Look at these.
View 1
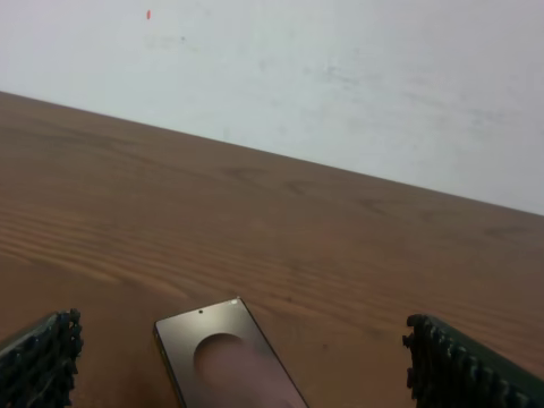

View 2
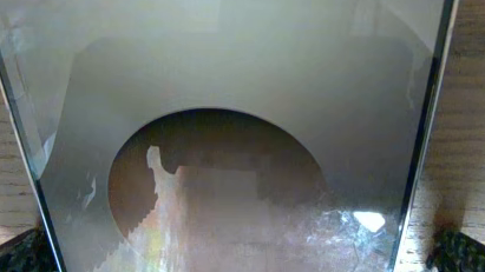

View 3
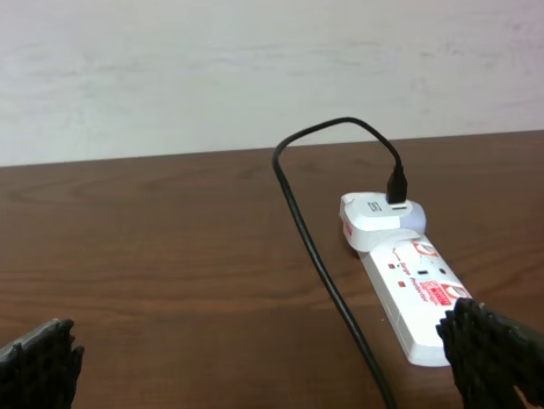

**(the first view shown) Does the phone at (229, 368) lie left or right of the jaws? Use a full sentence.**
Horizontally, the phone at (229, 368) is offset from the gripper to the left.

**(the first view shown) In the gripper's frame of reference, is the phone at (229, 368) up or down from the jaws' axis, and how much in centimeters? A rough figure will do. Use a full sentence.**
The gripper-frame vertical offset from the gripper line to the phone at (229, 368) comes out to 15 cm down.

